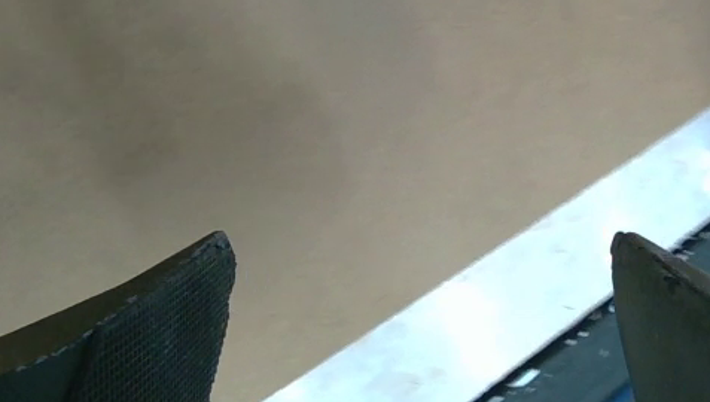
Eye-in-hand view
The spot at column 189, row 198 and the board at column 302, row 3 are 2.5 inches apart.
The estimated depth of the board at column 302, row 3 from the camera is 7.0 inches.
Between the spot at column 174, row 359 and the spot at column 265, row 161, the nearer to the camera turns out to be the spot at column 174, row 359.
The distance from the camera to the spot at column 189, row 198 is 7.4 inches.
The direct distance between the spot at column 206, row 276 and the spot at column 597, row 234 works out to 7.9 inches.
